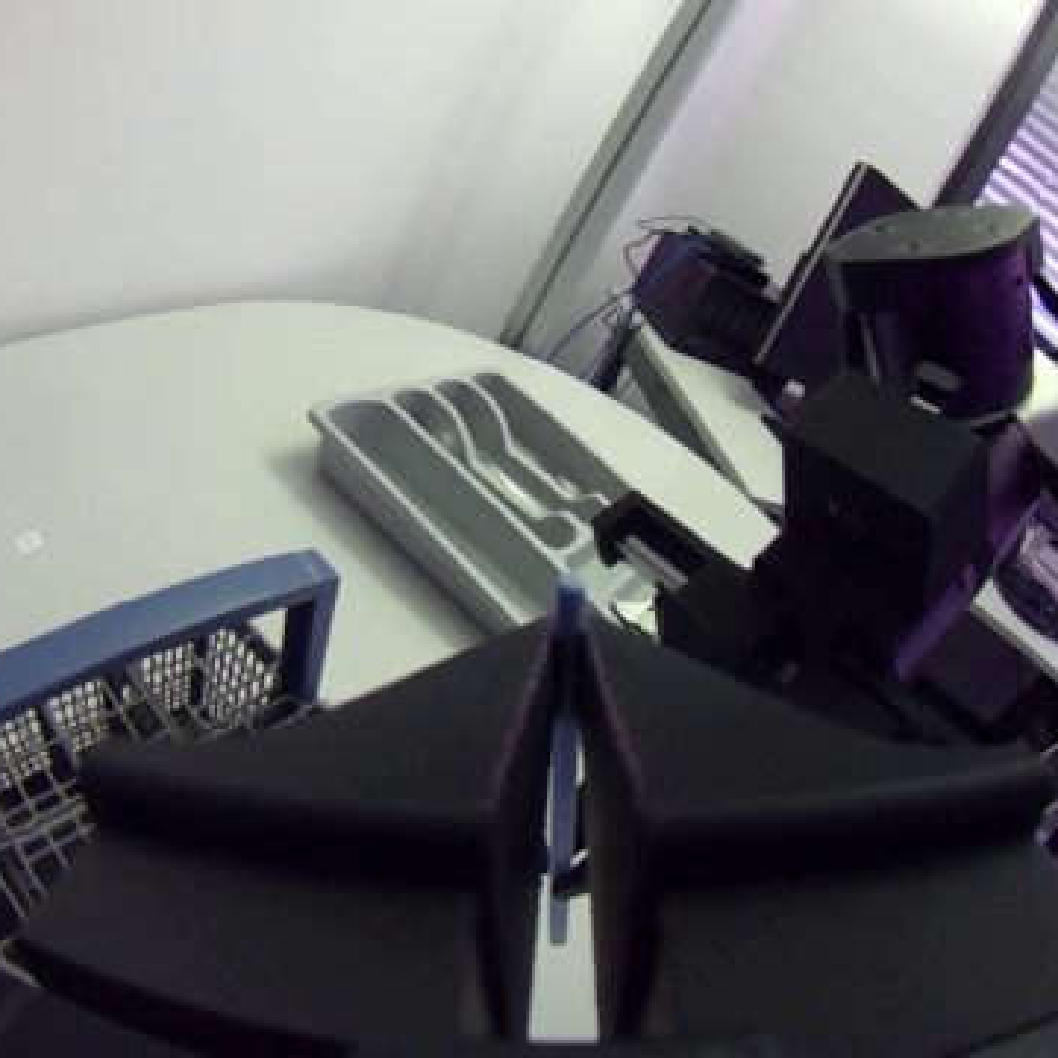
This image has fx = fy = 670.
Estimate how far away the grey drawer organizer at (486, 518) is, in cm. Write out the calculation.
Physical size: about 29.5 cm
Opposite edges: (383, 391), (613, 610)
Size in pixels = sqrt((613 - 383)^2 + (610 - 391)^2) = 318 px
Depth = focal length * physical size / size in pixels = 670 * 29.5 / 318 = 62.2 cm
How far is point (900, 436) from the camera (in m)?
0.132
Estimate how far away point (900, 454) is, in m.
0.130
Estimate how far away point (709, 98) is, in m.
1.581
